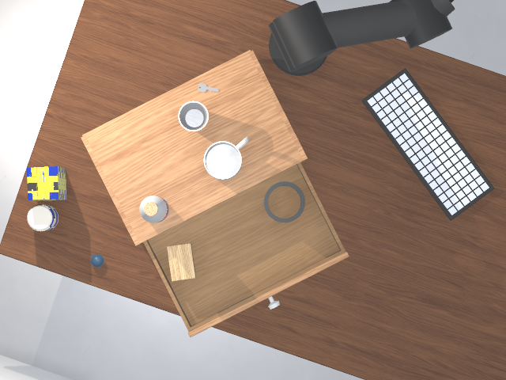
Q: Camera distance of the spot at (272, 159)? (in meters)
A: 4.52 m
Q: From the viewpoint of this shot, is the block at (181, 262) under 6 m away?
A: Yes
Q: Depth estimate for the jar at (43, 218), please. (in meters)
A: 4.60 m
Q: Depth reading at the cup at (193, 115)? (in meters)
A: 4.51 m
Q: Distance, the cup at (193, 115) to the block at (181, 262)? (in meters)
A: 0.34 m
Q: From the camera, how far is the spot at (504, 180)? (in meters)
A: 4.74 m
Q: Distance, the jar at (43, 218) to the keyboard at (428, 144)? (in meters)
A: 0.93 m
